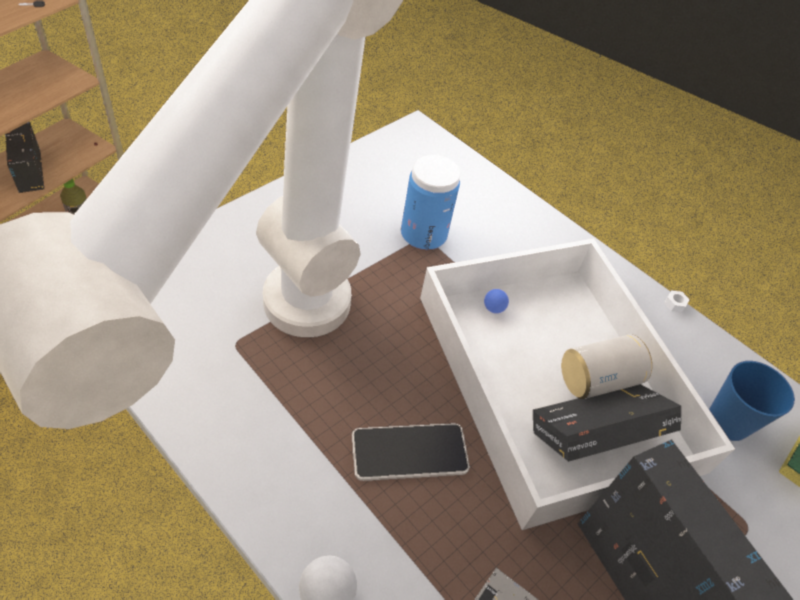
(1) Which is closer to where the photo was taken from, the can at [606, 366] or the nut at [679, 303]?
1: the can 2: the nut
Solution: 1
(2) closer one? the ball at [328, 580] / the phone at [409, 452]
1: the phone 2: the ball
Solution: 2
(3) How far off is the point at [230, 441] from whoever took this picture?
1: 0.42 m 2: 0.93 m 3: 0.09 m 4: 0.19 m
Solution: 2
